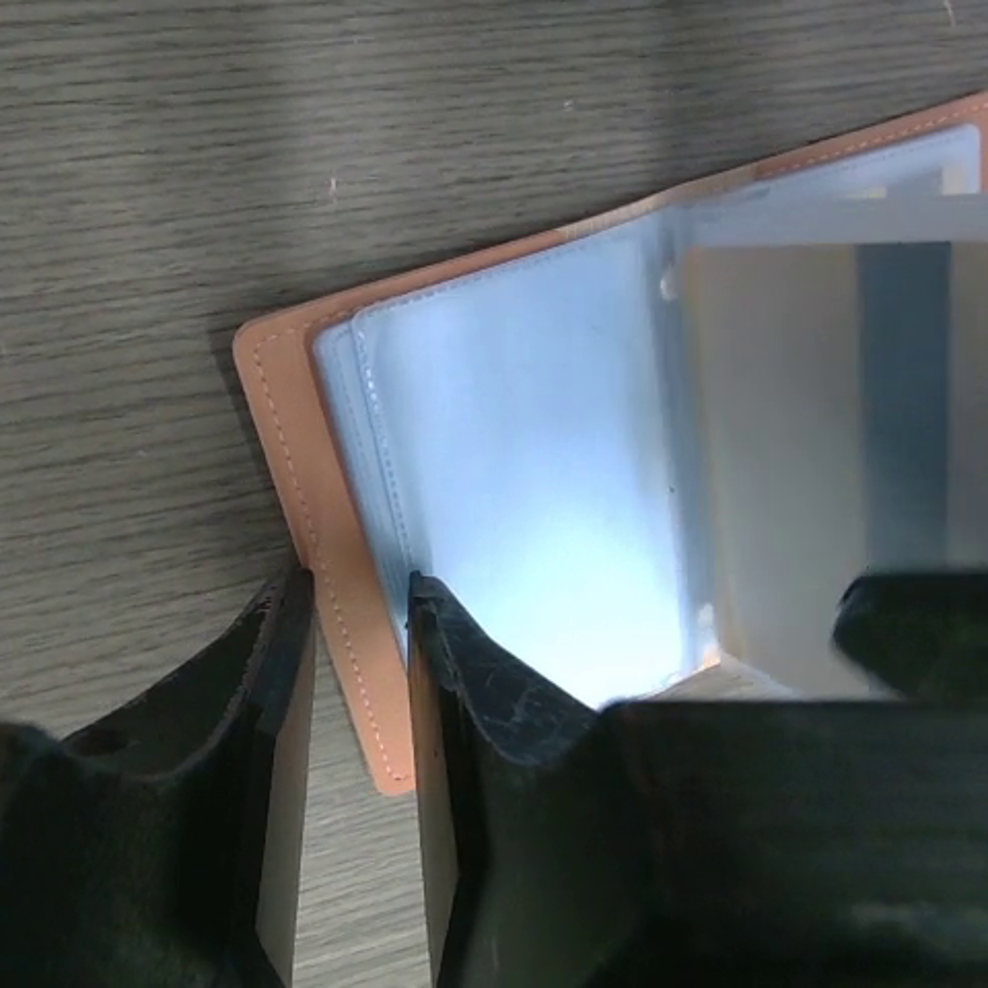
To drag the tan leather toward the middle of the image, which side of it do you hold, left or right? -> right
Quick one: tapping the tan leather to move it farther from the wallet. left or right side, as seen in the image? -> right
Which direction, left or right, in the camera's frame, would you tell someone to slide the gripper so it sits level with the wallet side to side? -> right
